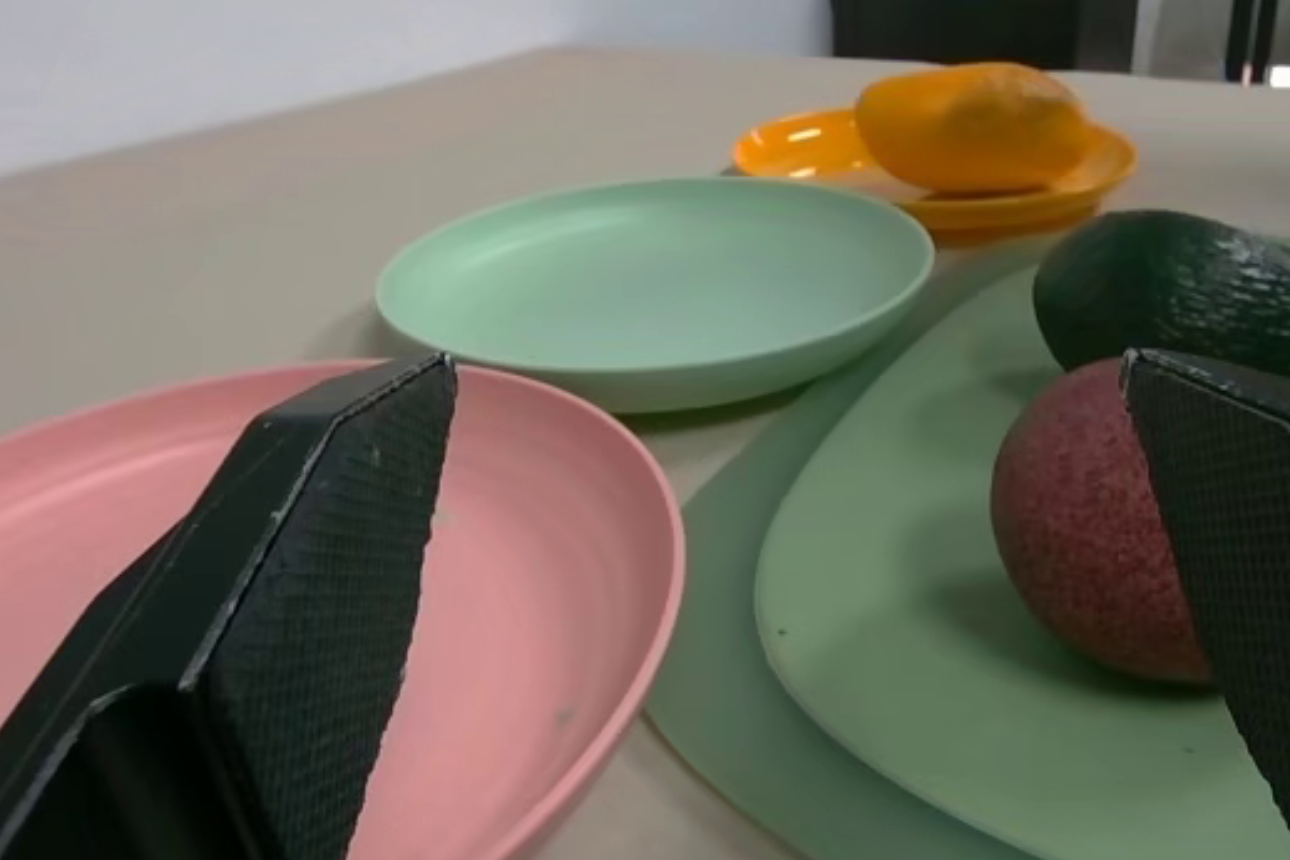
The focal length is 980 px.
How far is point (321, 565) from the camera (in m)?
0.069
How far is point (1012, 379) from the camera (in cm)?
28.8
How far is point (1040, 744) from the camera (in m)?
0.164
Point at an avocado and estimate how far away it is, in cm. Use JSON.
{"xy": [1166, 282], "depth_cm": 23.9}
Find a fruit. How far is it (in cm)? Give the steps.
Location: (1079, 533)
Opposite edges: (1039, 393), (1122, 669)
Apparent size = √((1122 − 1039)² + (669 − 393)²) = 288 px
True size ≈ 4.9 cm
Depth = focal length × true size ÷ apparent size = 980 × 4.9 ÷ 288 = 16.7 cm
